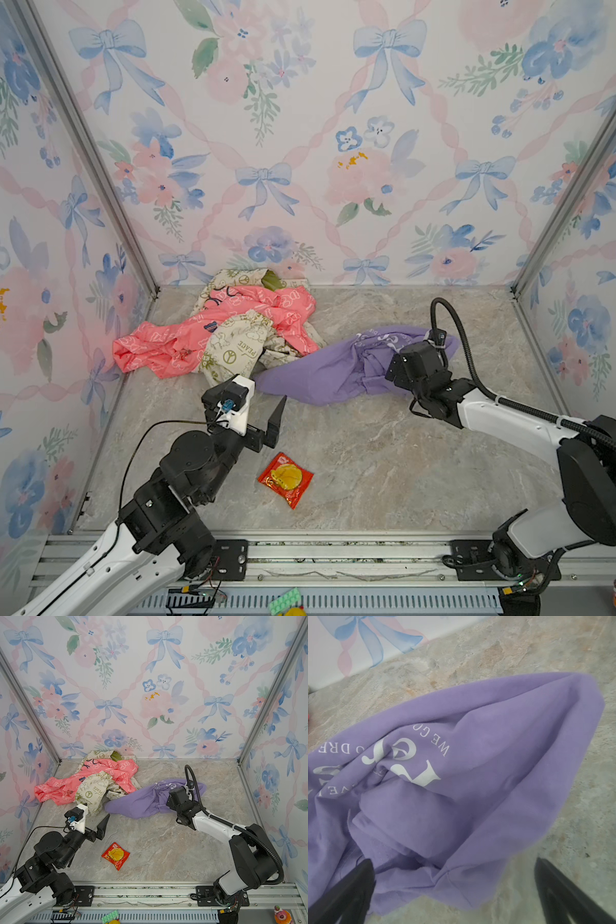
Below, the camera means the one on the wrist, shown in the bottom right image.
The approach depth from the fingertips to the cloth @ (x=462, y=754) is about 0.073 meters.
